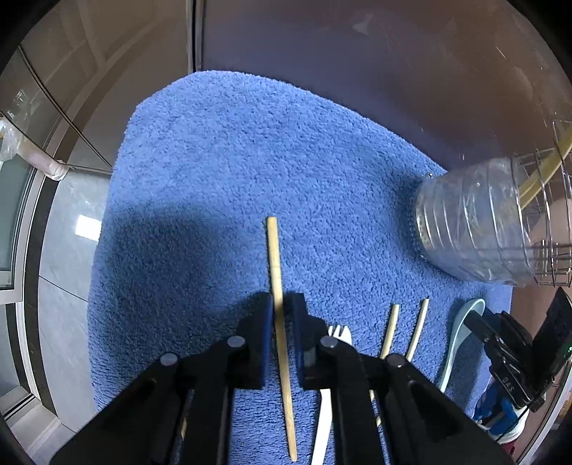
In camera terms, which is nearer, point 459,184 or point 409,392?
point 409,392

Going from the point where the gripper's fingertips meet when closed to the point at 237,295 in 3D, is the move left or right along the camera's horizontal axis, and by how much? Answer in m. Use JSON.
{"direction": "left", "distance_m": 0.025}

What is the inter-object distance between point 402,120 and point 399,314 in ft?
0.536

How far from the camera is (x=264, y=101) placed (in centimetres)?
13.2

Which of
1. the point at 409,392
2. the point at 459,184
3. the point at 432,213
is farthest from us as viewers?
the point at 432,213

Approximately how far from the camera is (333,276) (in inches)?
5.24

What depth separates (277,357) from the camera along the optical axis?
12.0cm

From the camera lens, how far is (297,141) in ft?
0.443

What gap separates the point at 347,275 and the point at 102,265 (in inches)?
6.06

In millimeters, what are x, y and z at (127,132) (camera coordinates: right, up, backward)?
(-104, 72, -106)

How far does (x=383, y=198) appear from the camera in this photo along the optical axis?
150 millimetres

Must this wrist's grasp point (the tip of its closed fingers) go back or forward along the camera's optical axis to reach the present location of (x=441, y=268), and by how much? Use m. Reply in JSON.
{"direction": "forward", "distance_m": 0.025}

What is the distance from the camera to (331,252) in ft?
0.441

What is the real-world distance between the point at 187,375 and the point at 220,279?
6.0 cm

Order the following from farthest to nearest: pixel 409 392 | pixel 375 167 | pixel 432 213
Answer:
pixel 375 167 > pixel 432 213 > pixel 409 392

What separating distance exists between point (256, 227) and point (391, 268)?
0.101m

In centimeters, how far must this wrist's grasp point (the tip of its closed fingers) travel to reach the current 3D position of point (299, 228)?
4.3

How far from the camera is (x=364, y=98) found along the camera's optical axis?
0.466ft

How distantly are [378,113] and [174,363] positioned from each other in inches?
8.48

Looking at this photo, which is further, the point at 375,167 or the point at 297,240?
the point at 375,167

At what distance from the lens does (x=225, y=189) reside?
0.397 feet

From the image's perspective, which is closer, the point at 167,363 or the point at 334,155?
the point at 167,363

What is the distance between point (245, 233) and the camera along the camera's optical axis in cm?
12.2

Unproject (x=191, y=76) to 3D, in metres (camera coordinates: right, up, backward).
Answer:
(-0.068, 0.123, -0.119)

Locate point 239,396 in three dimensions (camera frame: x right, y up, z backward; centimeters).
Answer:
(-2.7, -9.8, -11.0)

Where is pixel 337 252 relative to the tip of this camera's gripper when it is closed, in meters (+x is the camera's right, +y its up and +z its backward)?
(0.034, 0.027, -0.005)

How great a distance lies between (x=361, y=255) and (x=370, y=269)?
12 millimetres
